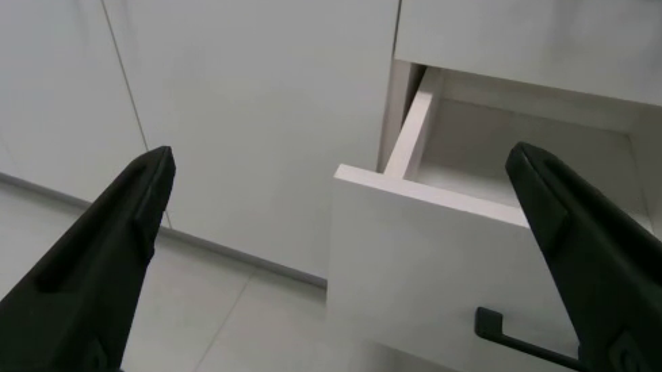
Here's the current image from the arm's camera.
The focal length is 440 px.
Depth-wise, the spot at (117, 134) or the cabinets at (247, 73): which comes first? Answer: The cabinets at (247, 73).
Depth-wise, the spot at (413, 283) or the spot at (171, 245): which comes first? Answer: The spot at (413, 283).
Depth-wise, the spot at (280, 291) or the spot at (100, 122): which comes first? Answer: The spot at (100, 122).
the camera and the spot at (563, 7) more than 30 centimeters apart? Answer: Yes.
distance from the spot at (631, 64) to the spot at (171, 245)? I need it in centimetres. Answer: ~82.5 centimeters.
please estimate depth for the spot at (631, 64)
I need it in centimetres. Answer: ~41.8 centimeters.
